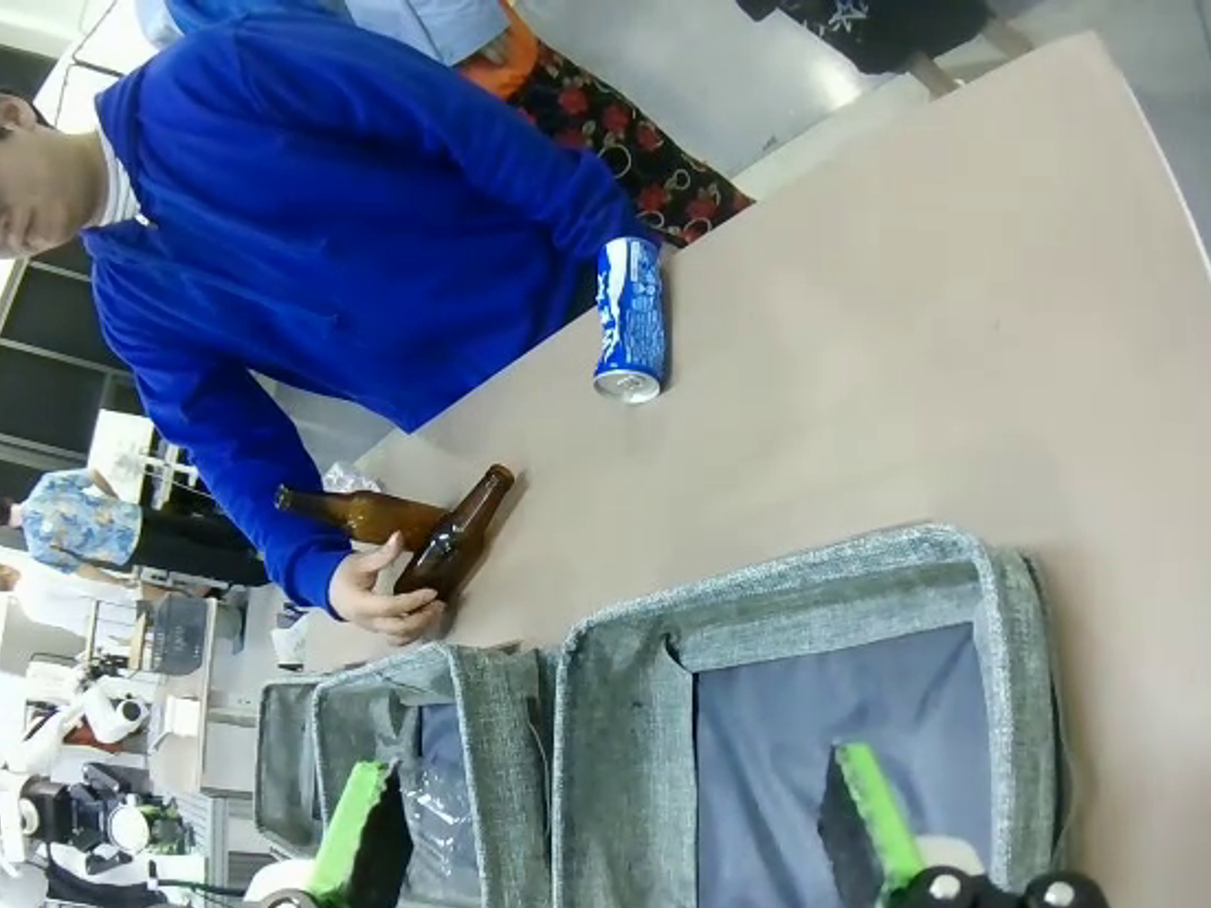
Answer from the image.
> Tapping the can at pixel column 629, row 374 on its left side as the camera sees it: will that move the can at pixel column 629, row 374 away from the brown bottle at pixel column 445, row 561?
yes
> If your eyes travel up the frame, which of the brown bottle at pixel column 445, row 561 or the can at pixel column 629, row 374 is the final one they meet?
the can
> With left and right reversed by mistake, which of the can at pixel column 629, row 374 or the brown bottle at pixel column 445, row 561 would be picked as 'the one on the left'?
the can
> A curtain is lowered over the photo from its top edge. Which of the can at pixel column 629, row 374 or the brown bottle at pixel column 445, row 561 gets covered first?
the can
